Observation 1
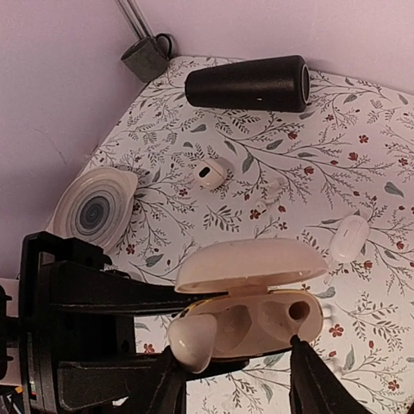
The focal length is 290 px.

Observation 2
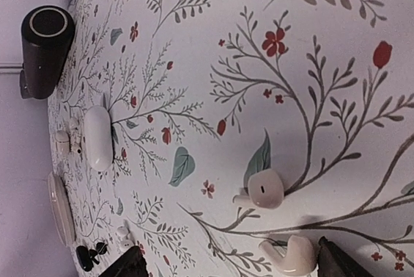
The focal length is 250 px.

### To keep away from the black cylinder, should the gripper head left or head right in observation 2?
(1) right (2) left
(1)

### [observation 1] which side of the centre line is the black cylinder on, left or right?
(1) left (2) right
(2)

